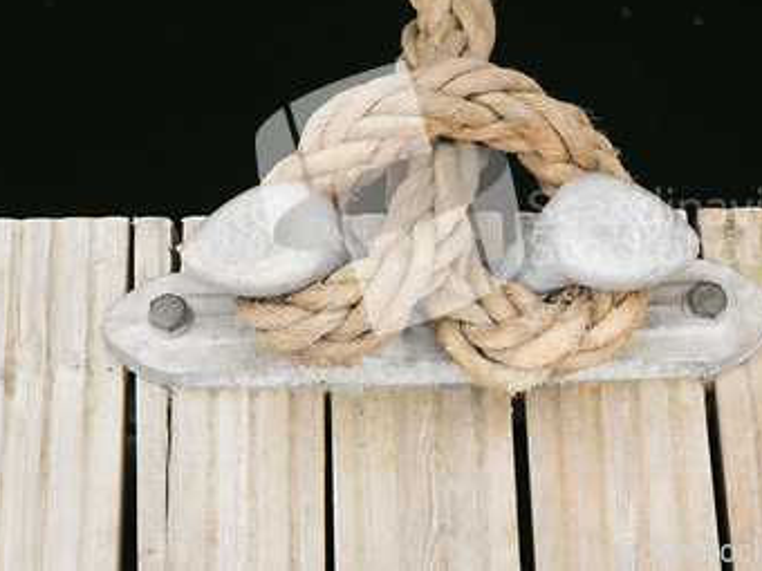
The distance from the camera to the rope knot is thirty-seven inches.
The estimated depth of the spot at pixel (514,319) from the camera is thirty-seven inches.
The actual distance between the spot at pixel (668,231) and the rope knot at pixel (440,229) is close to five inches.
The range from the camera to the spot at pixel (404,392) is forty inches.
